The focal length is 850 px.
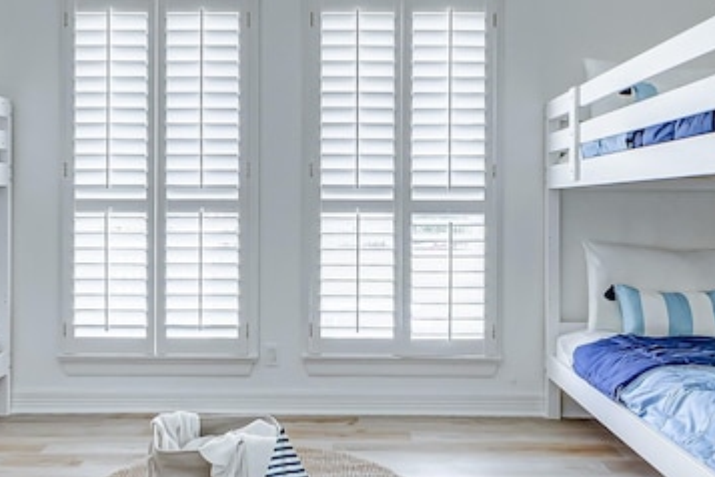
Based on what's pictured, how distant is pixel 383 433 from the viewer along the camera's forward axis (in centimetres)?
362

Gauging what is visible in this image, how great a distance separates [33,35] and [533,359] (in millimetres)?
2747

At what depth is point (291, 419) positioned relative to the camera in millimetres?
3831

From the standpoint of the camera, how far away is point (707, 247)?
158 inches

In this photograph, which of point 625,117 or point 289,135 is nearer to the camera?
point 625,117

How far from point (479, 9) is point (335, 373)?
179 centimetres

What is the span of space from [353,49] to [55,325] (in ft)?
6.12

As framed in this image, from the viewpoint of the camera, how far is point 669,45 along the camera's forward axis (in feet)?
8.21

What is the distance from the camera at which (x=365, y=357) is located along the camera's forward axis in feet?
12.8

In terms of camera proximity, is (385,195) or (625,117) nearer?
(625,117)

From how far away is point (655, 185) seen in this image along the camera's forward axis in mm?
3857

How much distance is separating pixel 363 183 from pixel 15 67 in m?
1.70

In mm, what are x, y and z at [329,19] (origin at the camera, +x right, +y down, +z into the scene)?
(-130, -1003, 3863)

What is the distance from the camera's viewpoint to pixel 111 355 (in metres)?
3.87

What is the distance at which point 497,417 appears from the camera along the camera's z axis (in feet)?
12.9

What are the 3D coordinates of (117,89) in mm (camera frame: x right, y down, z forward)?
(-1096, -680, 3812)

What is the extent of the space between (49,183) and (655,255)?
274 cm

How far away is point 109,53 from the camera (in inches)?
150

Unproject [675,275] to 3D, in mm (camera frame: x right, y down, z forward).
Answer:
(1360, 155, 3763)

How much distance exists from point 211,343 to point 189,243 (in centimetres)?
47
